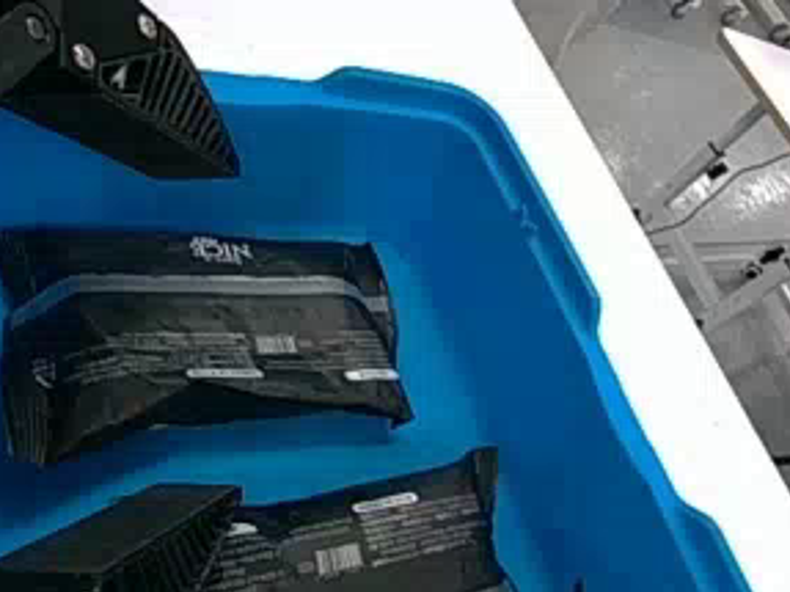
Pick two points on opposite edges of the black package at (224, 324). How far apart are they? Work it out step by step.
Physical size ≈ 13.7 cm
Endpoints: (4, 350), (389, 305)
Apparent size = √((389 − 4)² + (350 − 305)²) = 388 px
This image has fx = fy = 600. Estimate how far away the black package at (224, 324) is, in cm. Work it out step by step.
Depth = focal length × physical size / apparent size = 600 × 13.7 / 388 = 21.2 cm
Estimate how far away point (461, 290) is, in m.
0.281
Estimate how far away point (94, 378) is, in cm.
17.2
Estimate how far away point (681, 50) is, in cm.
285.2
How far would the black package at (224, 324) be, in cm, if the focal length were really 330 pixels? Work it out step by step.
Depth = focal length × physical size / apparent size = 330 × 13.7 / 388 = 11.7 cm
